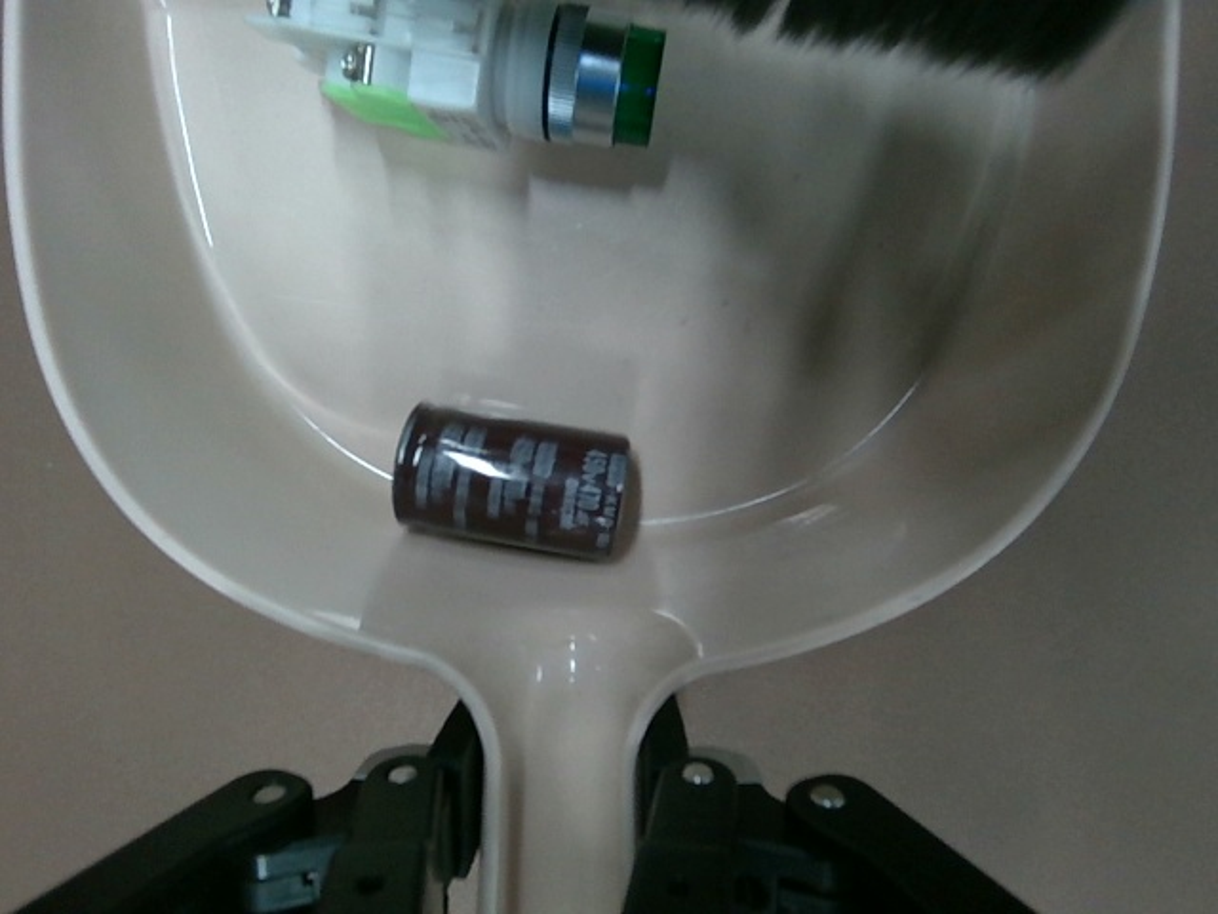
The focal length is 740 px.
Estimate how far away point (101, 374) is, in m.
0.159
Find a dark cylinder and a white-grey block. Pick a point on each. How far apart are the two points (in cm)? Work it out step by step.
Dark cylinder: pixel (514, 480), depth ≈ 17.4 cm
White-grey block: pixel (467, 69), depth ≈ 15.6 cm
Difference in the image plane ≈ 8.8 cm
Depth difference = 17.4 − 15.6 = 1.8 cm
Distance = √(difference in the image plane² + depth difference²) = √(8.8² + 1.8²) = 9.0 cm
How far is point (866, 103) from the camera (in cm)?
18.6
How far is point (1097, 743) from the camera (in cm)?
19.8
